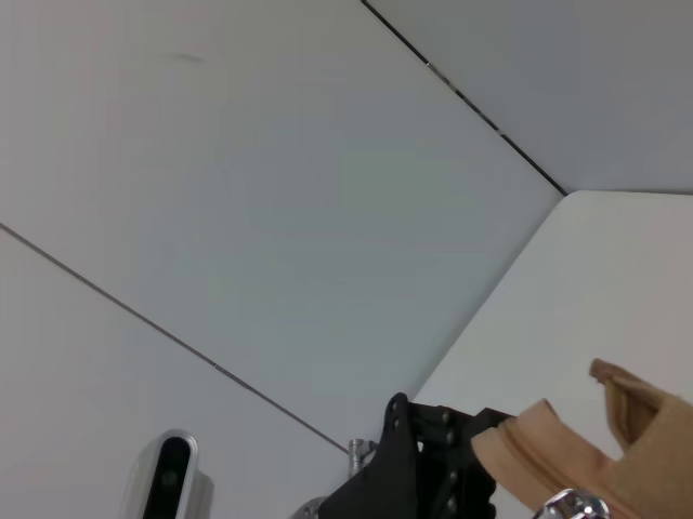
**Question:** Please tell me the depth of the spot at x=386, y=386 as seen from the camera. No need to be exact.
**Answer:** 759 millimeters.

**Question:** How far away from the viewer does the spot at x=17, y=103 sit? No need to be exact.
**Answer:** 610 millimeters.

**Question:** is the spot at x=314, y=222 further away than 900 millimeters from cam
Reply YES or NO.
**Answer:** NO.

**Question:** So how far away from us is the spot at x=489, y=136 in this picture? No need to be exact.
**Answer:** 756 millimeters.

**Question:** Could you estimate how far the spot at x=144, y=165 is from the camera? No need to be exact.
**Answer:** 649 millimeters.

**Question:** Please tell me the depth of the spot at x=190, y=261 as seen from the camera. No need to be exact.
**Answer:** 674 millimeters.

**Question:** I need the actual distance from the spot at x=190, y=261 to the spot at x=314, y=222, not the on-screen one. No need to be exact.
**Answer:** 137 millimeters.

